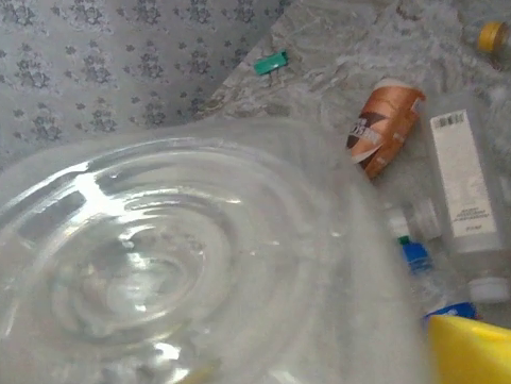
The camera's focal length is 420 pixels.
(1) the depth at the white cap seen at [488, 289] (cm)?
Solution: 35.2 cm
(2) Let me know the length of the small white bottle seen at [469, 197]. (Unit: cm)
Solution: 20.2 cm
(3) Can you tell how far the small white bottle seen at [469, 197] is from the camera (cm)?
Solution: 37.2 cm
